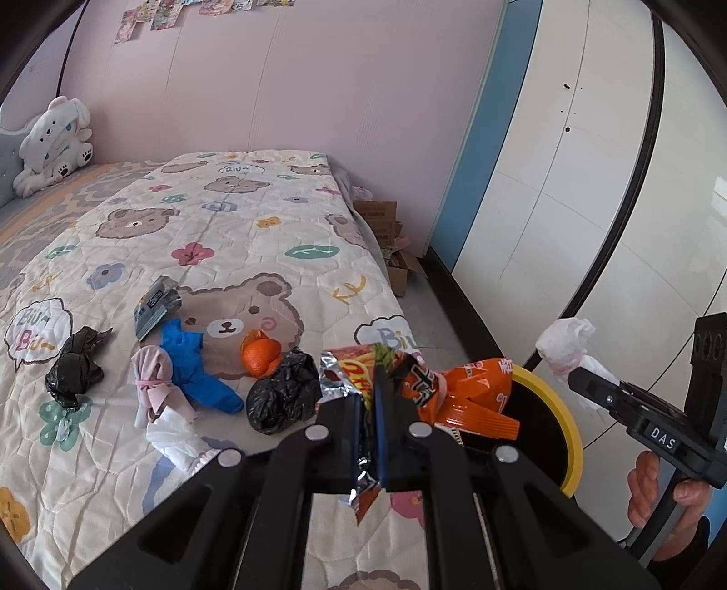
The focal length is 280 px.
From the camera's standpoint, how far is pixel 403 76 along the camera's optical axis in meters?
1.126

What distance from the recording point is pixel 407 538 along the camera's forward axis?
6.96 inches

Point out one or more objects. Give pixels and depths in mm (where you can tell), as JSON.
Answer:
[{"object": "black bag", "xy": [284, 392], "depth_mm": 210}, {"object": "plush toy", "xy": [52, 141]}, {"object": "orange foil snack wrapper", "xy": [459, 385], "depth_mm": 148}, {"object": "dark packet", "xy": [156, 307], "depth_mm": 265}, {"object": "bear-print quilt", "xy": [236, 227], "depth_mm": 564}, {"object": "bin", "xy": [565, 418], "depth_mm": 369}]

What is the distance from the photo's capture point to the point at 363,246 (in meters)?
0.617

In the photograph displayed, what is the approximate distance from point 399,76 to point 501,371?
64.60 inches

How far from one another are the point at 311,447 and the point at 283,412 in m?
0.155

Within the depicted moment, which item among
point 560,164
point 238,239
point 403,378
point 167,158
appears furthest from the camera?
point 167,158

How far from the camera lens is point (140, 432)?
181mm

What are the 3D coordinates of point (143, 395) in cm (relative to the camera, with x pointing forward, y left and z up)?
(18.2, 19.4, -7.7)

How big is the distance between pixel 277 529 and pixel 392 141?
1.679 meters

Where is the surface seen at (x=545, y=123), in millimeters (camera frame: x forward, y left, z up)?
(777, -752, 769)

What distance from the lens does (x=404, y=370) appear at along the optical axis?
0.136 m

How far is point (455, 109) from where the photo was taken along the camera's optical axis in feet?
4.143

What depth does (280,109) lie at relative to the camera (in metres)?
1.183

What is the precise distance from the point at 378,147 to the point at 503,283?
3.309ft

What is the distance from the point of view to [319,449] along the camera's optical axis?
0.234ft

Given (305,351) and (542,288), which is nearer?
(305,351)

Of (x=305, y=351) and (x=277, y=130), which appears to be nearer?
(x=305, y=351)
